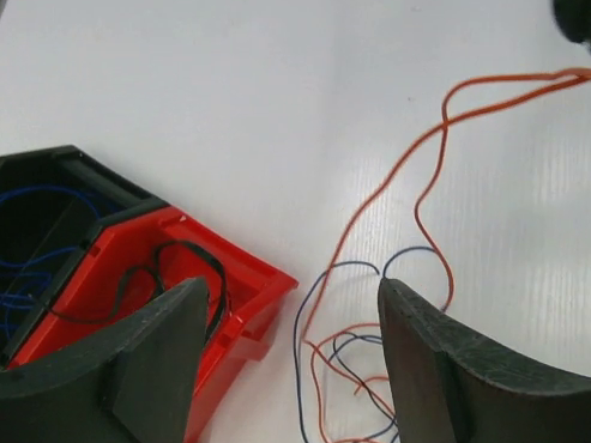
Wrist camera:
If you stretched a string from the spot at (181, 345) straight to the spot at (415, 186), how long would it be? 277 mm.
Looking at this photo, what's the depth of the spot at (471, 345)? 87 mm.
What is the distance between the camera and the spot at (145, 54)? 468 mm.
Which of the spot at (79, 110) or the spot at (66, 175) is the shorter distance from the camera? The spot at (66, 175).
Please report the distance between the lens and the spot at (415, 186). 360 mm.
